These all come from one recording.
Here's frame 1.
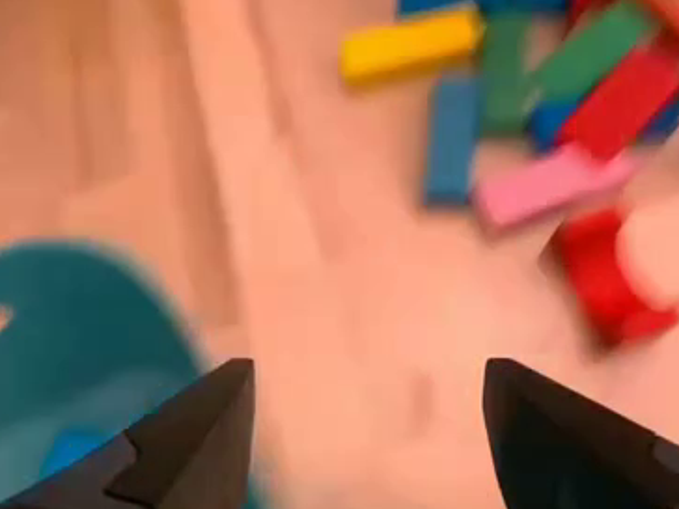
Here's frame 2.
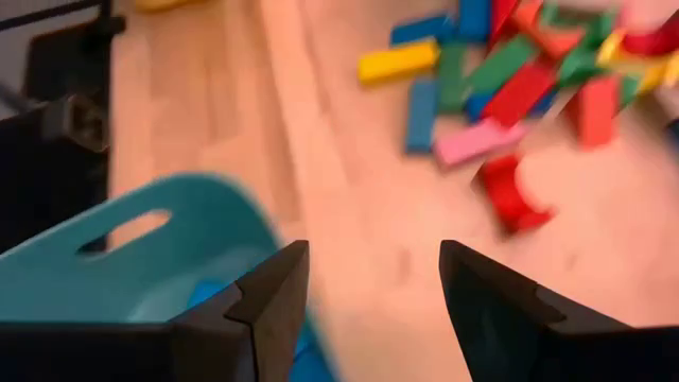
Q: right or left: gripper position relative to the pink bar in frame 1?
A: Left
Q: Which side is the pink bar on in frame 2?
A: Right
